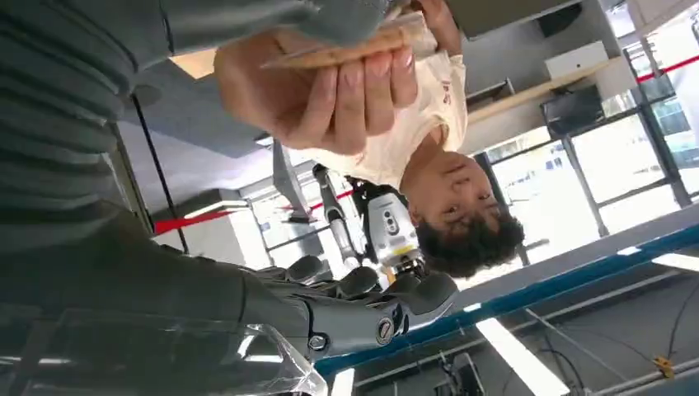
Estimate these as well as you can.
Input: Tell me which of the point at [349, 365] and the point at [466, 24] is more distant from the lens.
Output: The point at [349, 365]
Input: How far is the point at [349, 365] away from the point at [466, 24], in m?
Output: Approx. 3.94 metres
